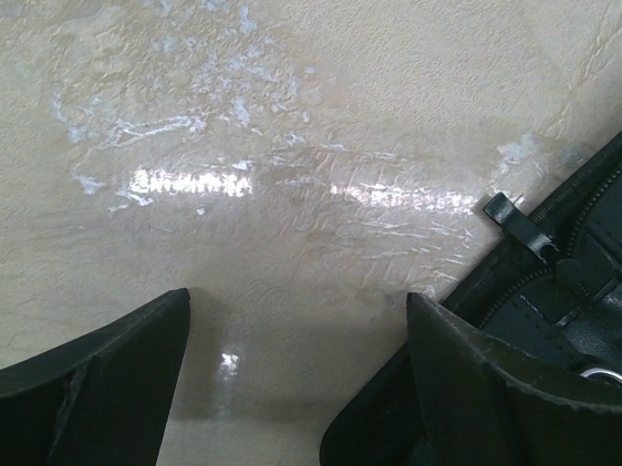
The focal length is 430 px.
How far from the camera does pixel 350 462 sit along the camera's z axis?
144 mm

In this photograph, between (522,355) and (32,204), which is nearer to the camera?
(522,355)

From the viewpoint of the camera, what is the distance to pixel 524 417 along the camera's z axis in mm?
66

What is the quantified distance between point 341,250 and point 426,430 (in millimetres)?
62

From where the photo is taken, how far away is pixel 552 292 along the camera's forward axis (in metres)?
0.142

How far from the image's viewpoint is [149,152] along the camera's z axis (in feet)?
0.496

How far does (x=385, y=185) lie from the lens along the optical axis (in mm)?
150

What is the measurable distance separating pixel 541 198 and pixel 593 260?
0.087ft

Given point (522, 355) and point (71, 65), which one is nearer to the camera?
point (522, 355)

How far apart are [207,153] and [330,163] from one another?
0.140 feet

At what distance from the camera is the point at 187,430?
0.154 m

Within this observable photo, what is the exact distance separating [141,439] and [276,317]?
0.190 ft

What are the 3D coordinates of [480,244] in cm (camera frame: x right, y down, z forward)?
(6.0, 0.4, 15.0)

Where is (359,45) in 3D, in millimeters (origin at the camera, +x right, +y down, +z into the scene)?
(17, -65, 149)

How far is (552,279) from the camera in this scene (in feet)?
0.465

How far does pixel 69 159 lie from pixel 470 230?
0.143 m

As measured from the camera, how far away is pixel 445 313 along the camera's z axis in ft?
0.395

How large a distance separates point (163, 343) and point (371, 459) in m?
0.080

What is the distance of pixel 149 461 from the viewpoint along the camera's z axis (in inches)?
4.51

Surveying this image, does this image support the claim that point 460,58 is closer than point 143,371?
No

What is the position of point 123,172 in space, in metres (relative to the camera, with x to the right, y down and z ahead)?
(-0.065, -0.021, 0.152)
